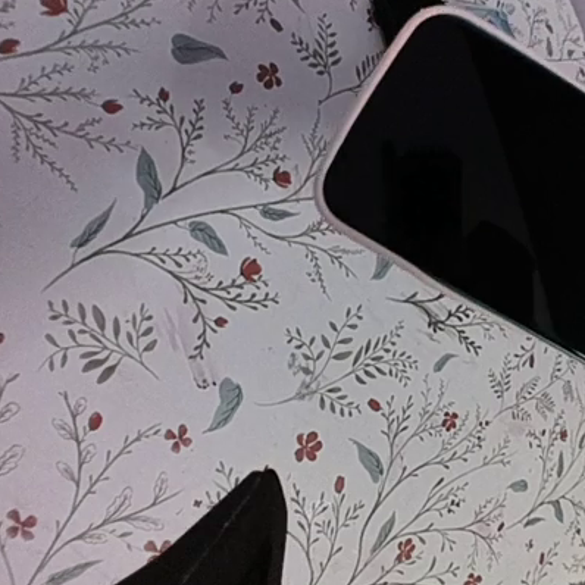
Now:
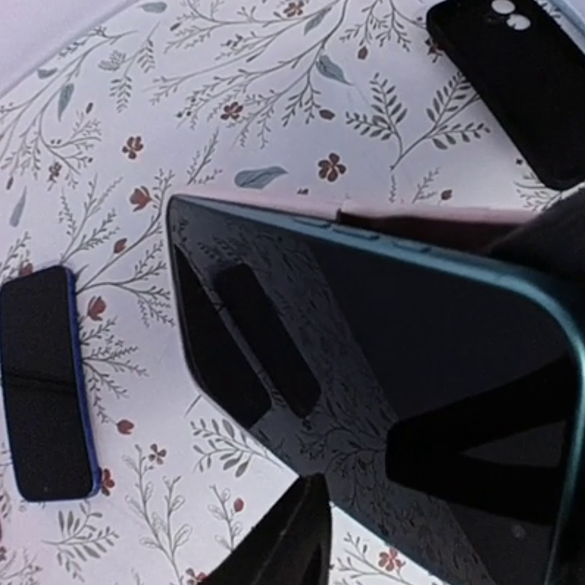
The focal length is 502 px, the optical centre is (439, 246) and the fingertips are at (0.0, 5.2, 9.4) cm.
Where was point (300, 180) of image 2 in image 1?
[237, 72]
